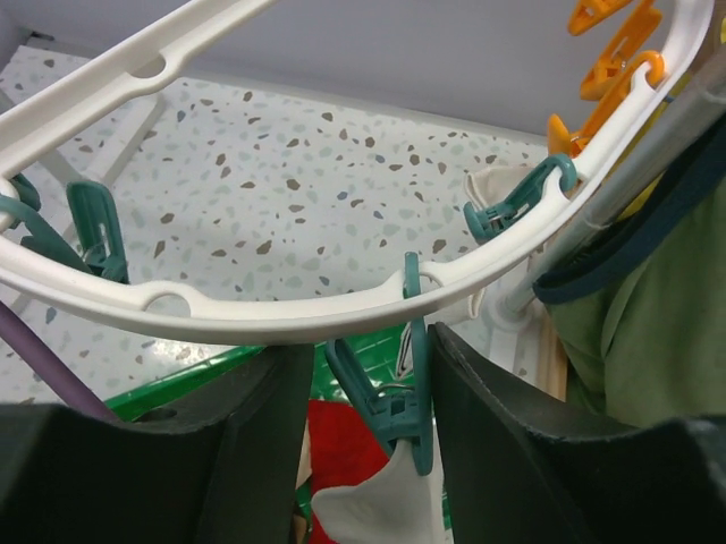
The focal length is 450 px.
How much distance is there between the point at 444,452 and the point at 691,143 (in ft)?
0.72

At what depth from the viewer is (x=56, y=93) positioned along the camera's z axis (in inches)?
5.15

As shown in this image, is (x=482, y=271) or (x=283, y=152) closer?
(x=482, y=271)

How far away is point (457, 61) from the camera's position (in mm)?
604

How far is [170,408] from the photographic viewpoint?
0.255 ft

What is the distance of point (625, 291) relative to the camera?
1.097 feet

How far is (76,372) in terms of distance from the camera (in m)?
0.52

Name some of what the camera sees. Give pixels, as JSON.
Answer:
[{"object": "teal clothespin", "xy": [403, 409]}, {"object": "white sock", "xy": [374, 504]}]

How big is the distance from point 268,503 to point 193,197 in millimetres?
584

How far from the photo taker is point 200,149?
0.64 metres

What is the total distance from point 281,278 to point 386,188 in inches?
7.51

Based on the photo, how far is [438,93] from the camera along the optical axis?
656 millimetres

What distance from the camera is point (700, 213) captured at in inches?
10.50

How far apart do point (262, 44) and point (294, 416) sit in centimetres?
66.6

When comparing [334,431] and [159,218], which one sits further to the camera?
[159,218]

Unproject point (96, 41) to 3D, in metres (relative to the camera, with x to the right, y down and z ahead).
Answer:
(-0.443, -0.382, 0.709)

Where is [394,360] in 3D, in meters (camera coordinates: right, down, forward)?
(0.026, 0.097, 0.530)

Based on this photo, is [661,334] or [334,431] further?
[334,431]
